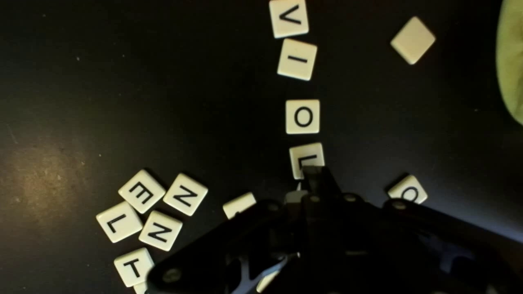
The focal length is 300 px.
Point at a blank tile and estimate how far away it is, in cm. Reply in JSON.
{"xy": [413, 40], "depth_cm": 16.6}
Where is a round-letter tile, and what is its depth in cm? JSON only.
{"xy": [408, 189], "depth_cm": 18.1}
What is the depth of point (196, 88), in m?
0.16
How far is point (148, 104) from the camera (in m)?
0.16
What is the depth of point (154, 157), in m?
0.16
